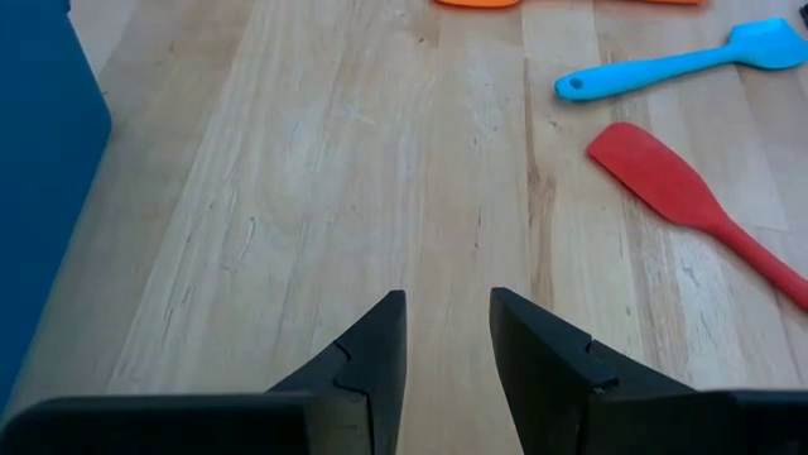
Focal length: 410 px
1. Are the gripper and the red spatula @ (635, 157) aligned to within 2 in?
no
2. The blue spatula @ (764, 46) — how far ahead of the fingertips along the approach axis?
Around 188 mm forward.
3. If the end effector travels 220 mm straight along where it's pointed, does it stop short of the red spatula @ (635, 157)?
no
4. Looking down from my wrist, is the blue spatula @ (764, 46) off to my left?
no
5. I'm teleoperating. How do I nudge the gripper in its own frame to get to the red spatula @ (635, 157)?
In the end effector's own frame, reaching the red spatula @ (635, 157) takes a move of 102 mm right, 22 mm up and 104 mm forward.
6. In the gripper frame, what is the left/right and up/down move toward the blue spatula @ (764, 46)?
It's 218 mm right and 78 mm up in the gripper's frame.
